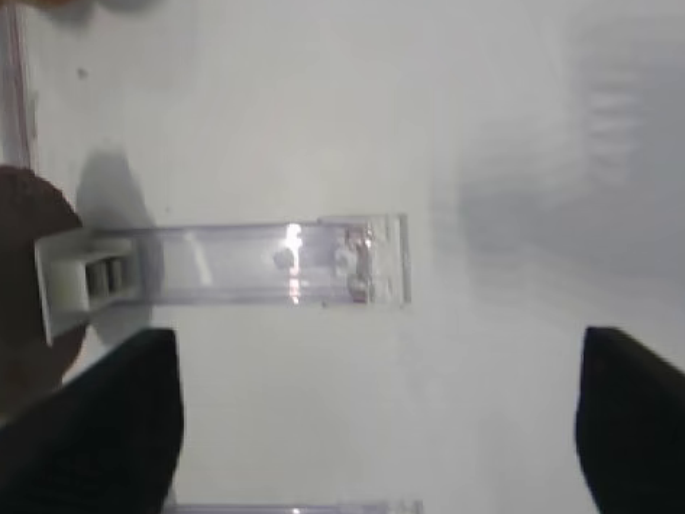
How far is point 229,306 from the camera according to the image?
317 millimetres

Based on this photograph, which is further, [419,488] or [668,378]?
[419,488]

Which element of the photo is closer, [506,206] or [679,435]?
[679,435]

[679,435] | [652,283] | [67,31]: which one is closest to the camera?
[679,435]

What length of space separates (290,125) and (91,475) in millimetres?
223

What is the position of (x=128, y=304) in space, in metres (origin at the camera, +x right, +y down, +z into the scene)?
(-0.096, 0.021, 0.326)

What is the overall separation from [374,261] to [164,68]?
122 millimetres

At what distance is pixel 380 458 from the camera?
0.32 meters

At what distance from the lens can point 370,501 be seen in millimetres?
320

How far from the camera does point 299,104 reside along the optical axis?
29.6 cm

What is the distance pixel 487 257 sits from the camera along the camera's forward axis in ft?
0.96

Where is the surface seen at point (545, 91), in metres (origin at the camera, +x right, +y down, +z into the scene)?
(0.081, -0.066, 0.277)

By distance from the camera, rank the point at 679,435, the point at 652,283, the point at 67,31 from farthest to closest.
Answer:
the point at 67,31
the point at 652,283
the point at 679,435

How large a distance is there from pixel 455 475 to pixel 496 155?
140 millimetres

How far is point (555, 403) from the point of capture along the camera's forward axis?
297mm

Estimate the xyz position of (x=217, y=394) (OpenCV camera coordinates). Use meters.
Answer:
(-0.056, 0.062, 0.325)

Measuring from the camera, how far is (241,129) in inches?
11.91

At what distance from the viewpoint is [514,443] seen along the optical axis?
0.995 feet

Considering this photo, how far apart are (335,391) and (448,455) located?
0.184ft

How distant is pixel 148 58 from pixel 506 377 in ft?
0.67

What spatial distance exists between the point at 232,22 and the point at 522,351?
18.4 cm

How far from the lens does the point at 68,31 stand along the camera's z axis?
309 mm

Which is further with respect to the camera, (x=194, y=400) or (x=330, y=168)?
(x=194, y=400)
